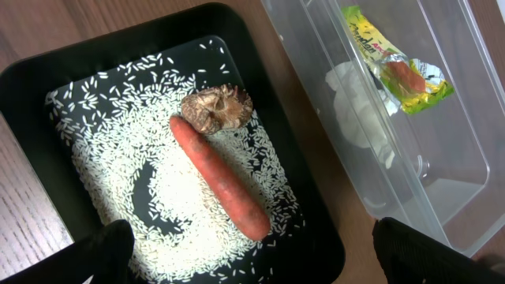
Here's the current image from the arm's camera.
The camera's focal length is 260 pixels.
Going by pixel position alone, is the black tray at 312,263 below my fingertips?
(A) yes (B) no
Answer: A
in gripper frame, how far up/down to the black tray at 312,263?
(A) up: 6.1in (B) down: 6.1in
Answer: B
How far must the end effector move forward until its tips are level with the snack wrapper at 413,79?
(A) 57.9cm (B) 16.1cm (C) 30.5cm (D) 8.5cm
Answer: B
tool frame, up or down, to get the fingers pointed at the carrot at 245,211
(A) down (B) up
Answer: A
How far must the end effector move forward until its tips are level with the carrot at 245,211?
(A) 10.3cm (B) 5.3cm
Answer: A
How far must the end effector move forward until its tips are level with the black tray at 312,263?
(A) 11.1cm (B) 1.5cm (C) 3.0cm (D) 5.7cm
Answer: A
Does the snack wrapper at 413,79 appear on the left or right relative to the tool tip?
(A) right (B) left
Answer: A
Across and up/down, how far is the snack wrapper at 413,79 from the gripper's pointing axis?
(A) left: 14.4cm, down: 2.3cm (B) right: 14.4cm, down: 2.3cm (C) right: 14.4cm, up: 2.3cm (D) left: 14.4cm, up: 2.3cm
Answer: C
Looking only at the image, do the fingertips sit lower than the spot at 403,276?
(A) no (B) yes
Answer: A
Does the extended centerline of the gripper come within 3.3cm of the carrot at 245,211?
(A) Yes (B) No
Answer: B
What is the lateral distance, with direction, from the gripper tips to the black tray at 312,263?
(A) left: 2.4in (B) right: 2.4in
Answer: B
